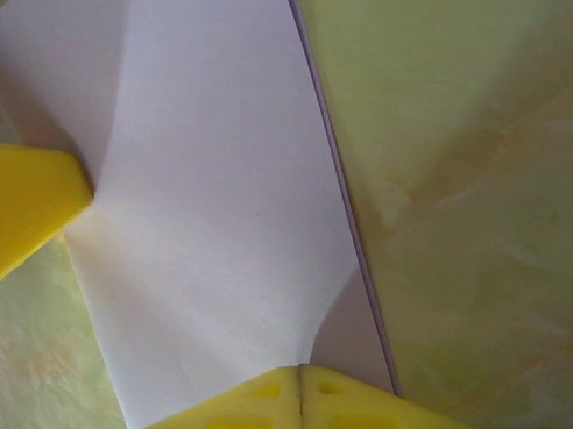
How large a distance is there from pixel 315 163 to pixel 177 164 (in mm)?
35

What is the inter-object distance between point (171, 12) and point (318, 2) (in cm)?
3.2

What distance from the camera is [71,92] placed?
0.112m

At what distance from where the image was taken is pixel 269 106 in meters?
0.078

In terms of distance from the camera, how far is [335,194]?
76 millimetres

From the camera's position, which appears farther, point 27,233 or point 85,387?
point 85,387

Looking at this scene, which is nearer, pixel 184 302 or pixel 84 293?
pixel 184 302

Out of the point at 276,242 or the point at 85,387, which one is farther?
the point at 85,387

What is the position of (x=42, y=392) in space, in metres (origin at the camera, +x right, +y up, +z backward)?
(-0.104, -0.076, -0.193)

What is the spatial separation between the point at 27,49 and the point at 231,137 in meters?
0.071

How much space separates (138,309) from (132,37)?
7.1 cm

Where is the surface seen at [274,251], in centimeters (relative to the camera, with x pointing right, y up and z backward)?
(-0.2, -0.7, -8.8)

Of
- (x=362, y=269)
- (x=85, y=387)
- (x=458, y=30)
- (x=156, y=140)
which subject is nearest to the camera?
(x=458, y=30)

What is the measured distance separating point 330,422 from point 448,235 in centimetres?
3.4

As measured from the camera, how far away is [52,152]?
0.366 feet

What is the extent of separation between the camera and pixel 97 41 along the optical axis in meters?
0.100

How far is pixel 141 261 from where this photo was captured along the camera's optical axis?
117 millimetres

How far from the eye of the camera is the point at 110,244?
0.123 meters

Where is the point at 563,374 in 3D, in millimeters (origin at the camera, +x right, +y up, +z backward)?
(39, -23, -63)

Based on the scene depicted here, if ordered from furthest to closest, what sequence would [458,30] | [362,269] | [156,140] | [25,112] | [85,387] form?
[85,387], [25,112], [156,140], [362,269], [458,30]

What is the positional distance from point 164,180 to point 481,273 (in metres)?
0.068

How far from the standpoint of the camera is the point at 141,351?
131 millimetres

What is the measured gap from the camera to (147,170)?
0.339ft
